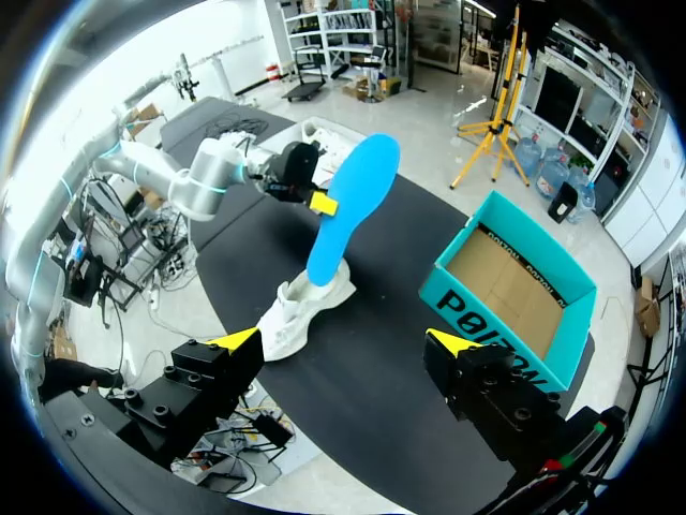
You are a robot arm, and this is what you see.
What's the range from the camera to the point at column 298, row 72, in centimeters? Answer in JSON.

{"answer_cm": 301.5}

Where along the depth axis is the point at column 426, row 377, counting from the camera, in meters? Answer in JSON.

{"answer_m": 0.413}

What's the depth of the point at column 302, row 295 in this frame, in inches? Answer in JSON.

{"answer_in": 19.7}

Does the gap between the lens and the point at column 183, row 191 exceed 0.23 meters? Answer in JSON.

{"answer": true}

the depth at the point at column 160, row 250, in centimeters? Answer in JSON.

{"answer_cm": 149.0}

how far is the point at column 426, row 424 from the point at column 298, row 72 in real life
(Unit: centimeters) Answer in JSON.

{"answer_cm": 454.4}

